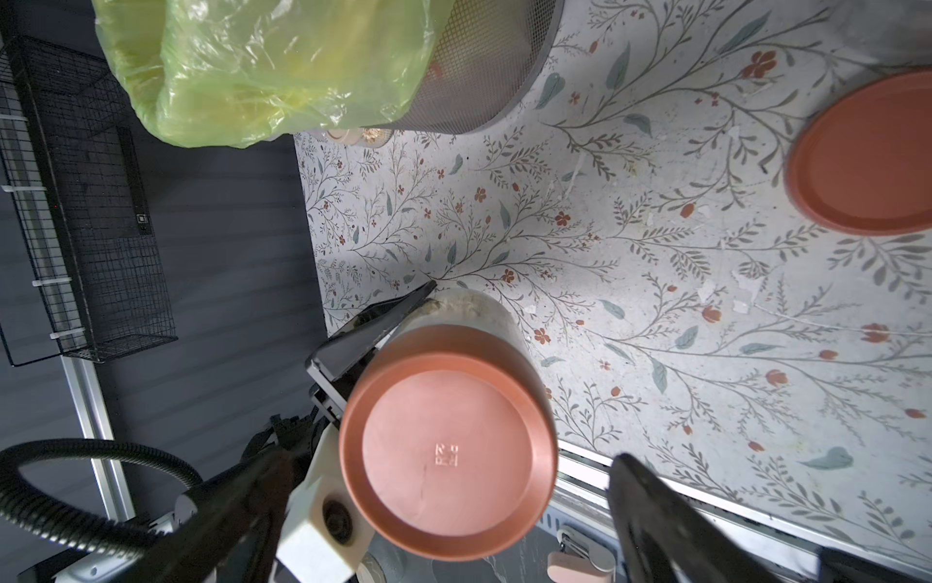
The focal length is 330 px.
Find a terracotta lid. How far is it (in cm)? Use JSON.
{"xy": [448, 438], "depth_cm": 11.5}
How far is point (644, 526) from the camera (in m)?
0.082
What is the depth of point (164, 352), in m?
0.587
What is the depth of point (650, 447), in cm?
31.6
